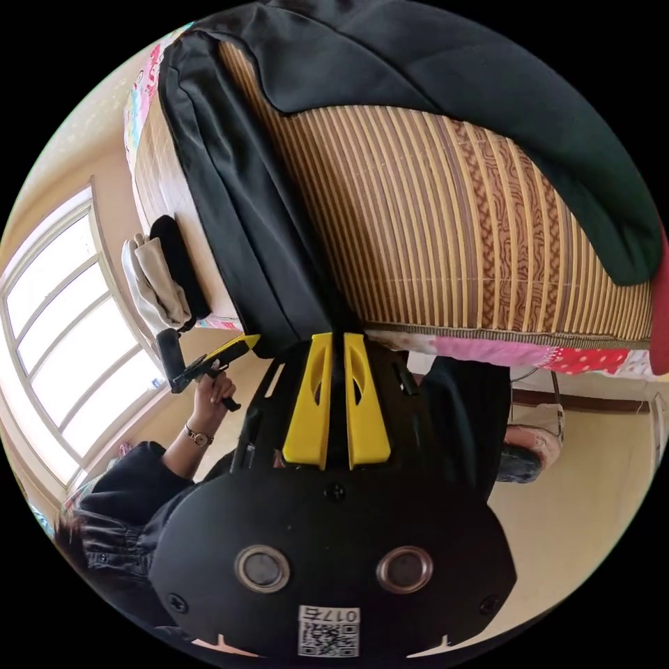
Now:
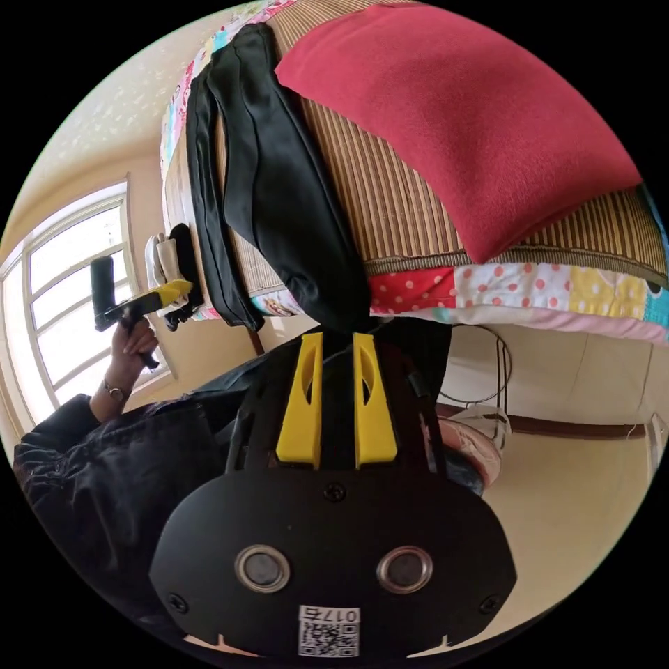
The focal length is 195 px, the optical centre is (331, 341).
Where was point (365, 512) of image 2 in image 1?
on the gripper
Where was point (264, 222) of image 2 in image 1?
moved
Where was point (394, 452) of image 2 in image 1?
on the gripper
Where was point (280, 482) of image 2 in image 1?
on the gripper
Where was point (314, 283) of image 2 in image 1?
moved
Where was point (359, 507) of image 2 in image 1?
on the gripper
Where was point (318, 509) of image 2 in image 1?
on the gripper
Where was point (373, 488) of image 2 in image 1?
on the gripper
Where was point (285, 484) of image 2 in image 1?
on the gripper
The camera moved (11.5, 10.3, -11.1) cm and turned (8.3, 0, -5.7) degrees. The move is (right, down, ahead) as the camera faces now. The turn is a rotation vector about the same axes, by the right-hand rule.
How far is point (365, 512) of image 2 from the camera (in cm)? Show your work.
Match in image 1: it moves with the camera, so can't triangulate
Depth ≈ 3.9 cm
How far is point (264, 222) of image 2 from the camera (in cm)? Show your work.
Match in image 1: it moved, so can't triangulate
Depth ≈ 22.5 cm
